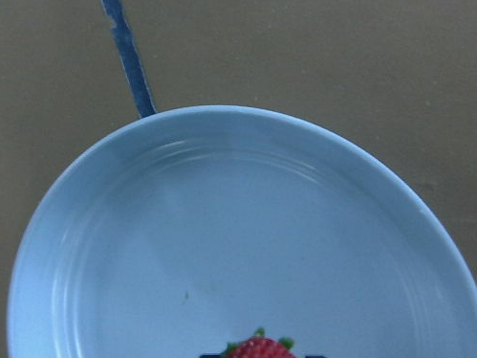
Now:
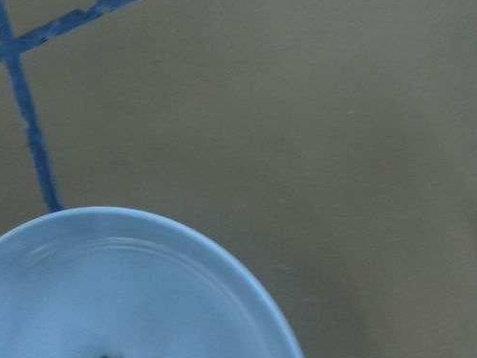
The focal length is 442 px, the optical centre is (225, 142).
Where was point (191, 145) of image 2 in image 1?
[311, 38]
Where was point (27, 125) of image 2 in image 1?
[114, 24]
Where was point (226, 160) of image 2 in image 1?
[355, 54]
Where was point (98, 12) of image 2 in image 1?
out of view
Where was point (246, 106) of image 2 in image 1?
out of view
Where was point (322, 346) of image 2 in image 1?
out of view
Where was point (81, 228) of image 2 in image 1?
[187, 134]
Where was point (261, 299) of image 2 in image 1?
[414, 211]
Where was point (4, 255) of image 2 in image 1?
[100, 165]
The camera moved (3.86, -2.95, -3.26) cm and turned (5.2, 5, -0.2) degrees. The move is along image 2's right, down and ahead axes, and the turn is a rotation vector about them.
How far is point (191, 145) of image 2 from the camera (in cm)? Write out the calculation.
Match in image 1: (311, 38)
Lens distortion: small
Corrected for the turn = (311, 38) rotated by (-5.2, -5, 0.2) degrees = (271, 81)
Parallax in x = 271 - 191 = 80 px
Pixels from centre = 271 - 225 = 46 px
Depth = (focal length · move right - pixels from centre · move ahead) / parallax = (442 · 3.86 - 46 · (-3.26)) / 80 = (1706.12 - (-149.96)) / 80 = 1856.08 / 80 = 23.2 cm
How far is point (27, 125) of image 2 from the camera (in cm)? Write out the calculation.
Match in image 1: (114, 24)
Lens distortion: small
Corrected for the turn = (114, 24) rotated by (-5.2, -5, 0.2) degrees = (75, 63)
Parallax in y = 63 - 125 = -62 px
Pixels from centre = 63 - 142 = -79 px
Depth = (focal length · move down - pixels from centre · move ahead) / parallax = (442 · (-2.95) - (-79) · (-3.26)) / (-62) = (-1303.9 - 257.54) / (-62) = -1561.44 / (-62) = 25.2 cm
